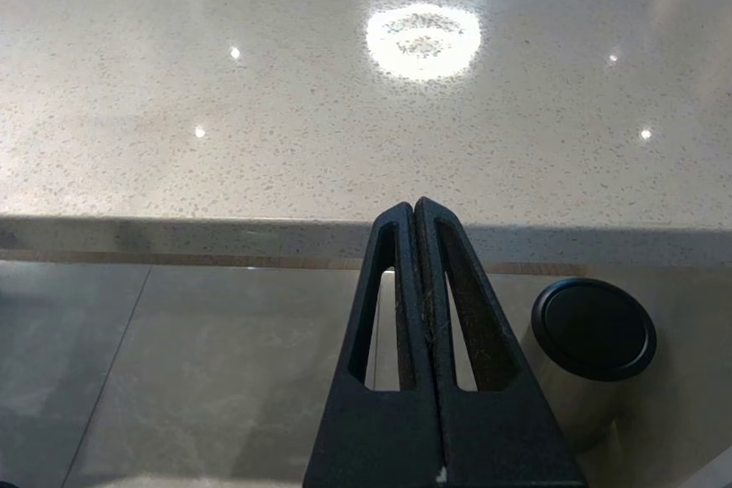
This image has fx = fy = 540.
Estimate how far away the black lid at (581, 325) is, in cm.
84.4
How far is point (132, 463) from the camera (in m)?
1.065
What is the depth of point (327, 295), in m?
1.310
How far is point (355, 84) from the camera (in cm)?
46.0
